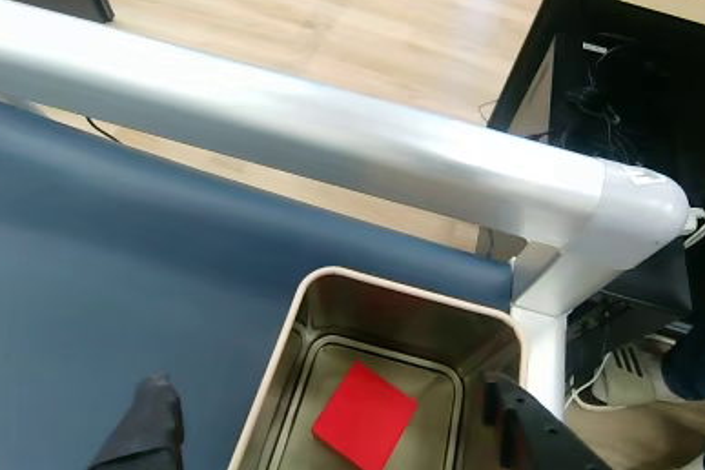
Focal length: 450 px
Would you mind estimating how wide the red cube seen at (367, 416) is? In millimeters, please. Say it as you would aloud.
Thirty-two millimetres.
